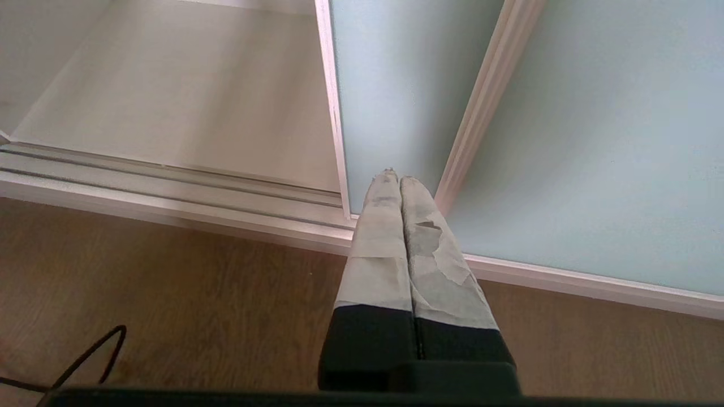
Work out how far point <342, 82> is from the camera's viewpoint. It's 15.2 in away.
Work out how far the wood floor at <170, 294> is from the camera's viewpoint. It's 28.5 in away.
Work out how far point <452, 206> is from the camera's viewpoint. It's 20.3 in away.
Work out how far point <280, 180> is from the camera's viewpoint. It's 29.4 in away.
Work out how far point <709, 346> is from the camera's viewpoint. It's 27.2 in away.
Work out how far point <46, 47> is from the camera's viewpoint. It's 32.6 in away.
